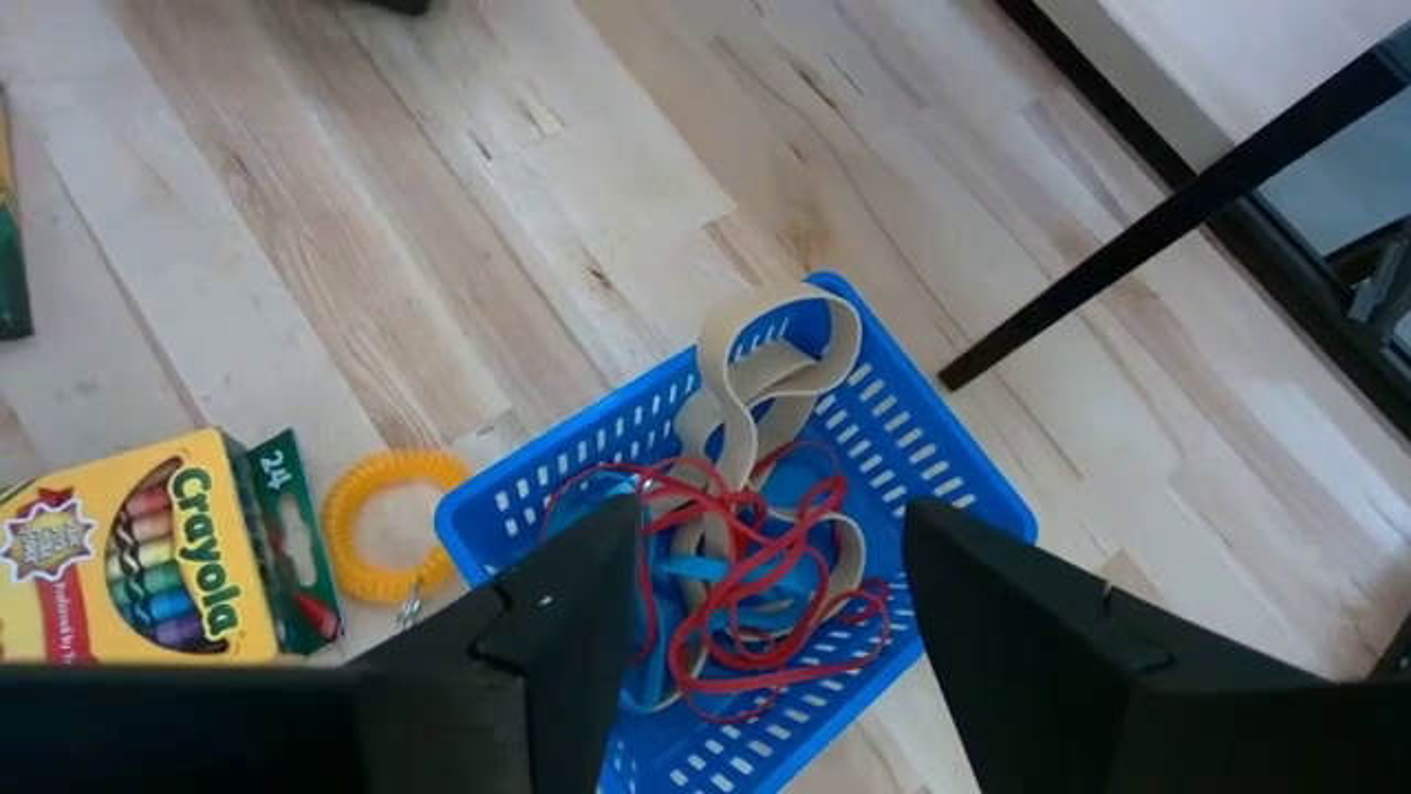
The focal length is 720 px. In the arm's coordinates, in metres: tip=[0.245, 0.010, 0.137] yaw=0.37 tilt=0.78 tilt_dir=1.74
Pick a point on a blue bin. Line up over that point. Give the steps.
Blue bin: pixel (916, 477)
Where the gripper would land: (654, 614)
Offset right in the picture ≈ 0.091 m
Offset up in the picture ≈ 0.048 m
Picture right, in the arm's axes = (cos(yaw), sin(yaw)) = (cos(0.37), sin(0.37)) = (0.932, 0.362)
Picture up, in the arm's axes = (-sin(yaw), cos(yaw)) = (-0.362, 0.932)
Move = offset right × picture right + offset up × picture up = 0.091 × (0.932, 0.362) + 0.048 × (-0.362, 0.932) = (0.067, 0.078) m
Target = tip + move = (0.245, 0.010) + (0.067, 0.078) = (0.312, 0.088) m
Distance to move = √(0.067² + 0.078²) = 0.103 m
Lined up already (within 0.02 m)? 0.103 ≥ 0.02, so no
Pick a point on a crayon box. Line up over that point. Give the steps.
Crayon box: pixel (144, 550)
Where the gripper would land: (654, 614)
Offset right in the picture ≈ -0.146 m
Offset up in the picture ≈ 0.011 m
Picture right, in the arm's axes = (cos(yaw), sin(yaw)) = (cos(0.37), sin(0.37)) = (0.932, 0.362)
Picture up, in the arm's axes = (-sin(yaw), cos(yaw)) = (-0.362, 0.932)
Move = offset right × picture right + offset up × picture up = -0.146 × (0.932, 0.362) + 0.011 × (-0.362, 0.932) = (-0.140, -0.043) m
Target = tip + move = (0.245, 0.010) + (-0.140, -0.043) = (0.105, -0.033) m
Distance to move = √((-0.140)² + (-0.043)²) = 0.146 m
Lined up already (within 0.02 m)? 0.146 ≥ 0.02, so no
